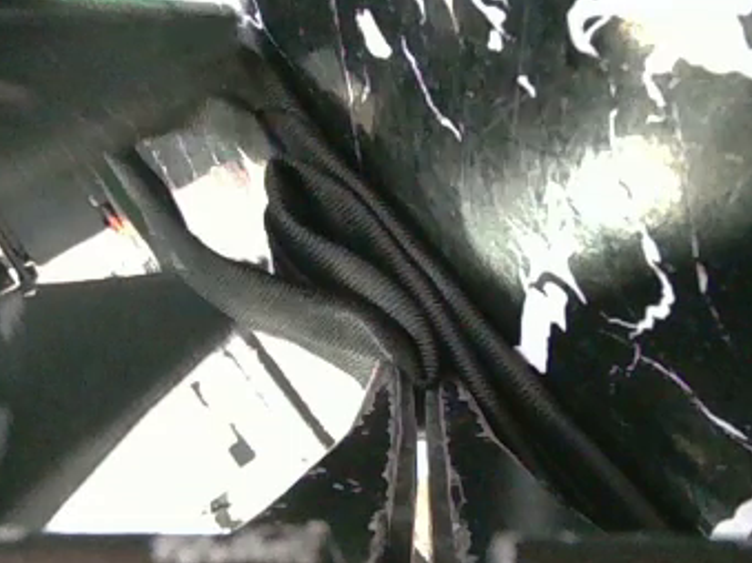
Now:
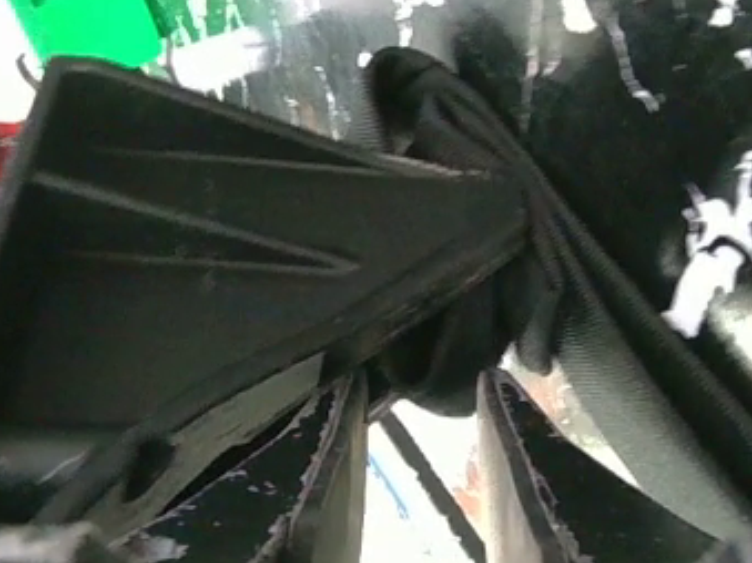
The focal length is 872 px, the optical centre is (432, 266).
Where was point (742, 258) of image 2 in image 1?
[567, 295]
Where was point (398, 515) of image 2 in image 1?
hidden
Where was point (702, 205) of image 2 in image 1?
[521, 239]
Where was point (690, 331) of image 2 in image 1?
[540, 367]
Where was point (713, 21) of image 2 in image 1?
[490, 45]
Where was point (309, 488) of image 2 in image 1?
on the gripper
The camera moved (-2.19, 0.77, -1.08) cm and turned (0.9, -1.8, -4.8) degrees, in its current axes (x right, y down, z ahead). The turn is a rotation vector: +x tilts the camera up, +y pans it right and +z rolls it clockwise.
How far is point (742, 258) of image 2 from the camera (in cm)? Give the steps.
Same point in image 1: (567, 295)
Lens distortion: small
Corrected for the turn = (567, 295) rotated by (-0.9, 1.8, 4.8) degrees = (592, 321)
Parallax in x = 592 - 742 = -150 px
Pixels from centre = 592 - 432 = 160 px
Depth = (focal length * move right - pixels from centre * move ahead) / parallax = (872 * (-2.19) - 160 * (-1.08)) / (-150) = (-1909.68 - (-172.8)) / (-150) = -1736.88 / (-150) = 11.6 cm
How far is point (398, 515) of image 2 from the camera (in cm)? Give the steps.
Same point in image 1: hidden, so can't triangulate
Depth ≈ 48.9 cm
